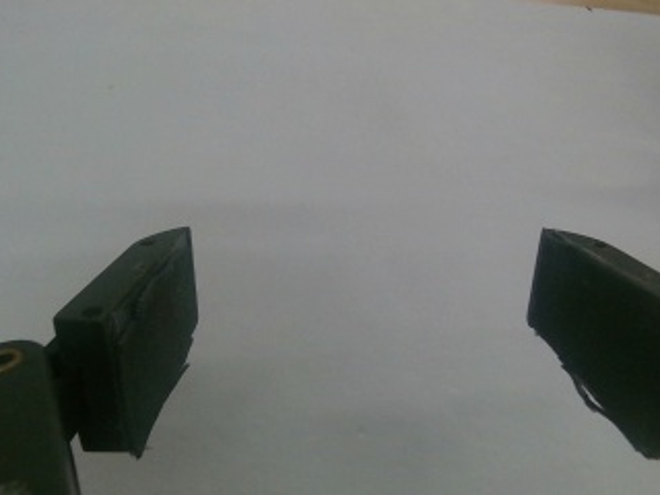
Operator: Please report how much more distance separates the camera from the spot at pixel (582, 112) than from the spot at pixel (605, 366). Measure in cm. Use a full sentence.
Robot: The spot at pixel (582, 112) is more remote from the camera than the spot at pixel (605, 366) by 17.0 cm.
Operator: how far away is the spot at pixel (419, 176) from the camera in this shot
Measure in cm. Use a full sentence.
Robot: The range from the camera to the spot at pixel (419, 176) is 19.1 cm.
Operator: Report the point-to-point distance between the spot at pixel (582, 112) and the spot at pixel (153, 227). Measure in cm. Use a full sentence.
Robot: The Euclidean distance from the spot at pixel (582, 112) to the spot at pixel (153, 227) measures 23.3 cm.
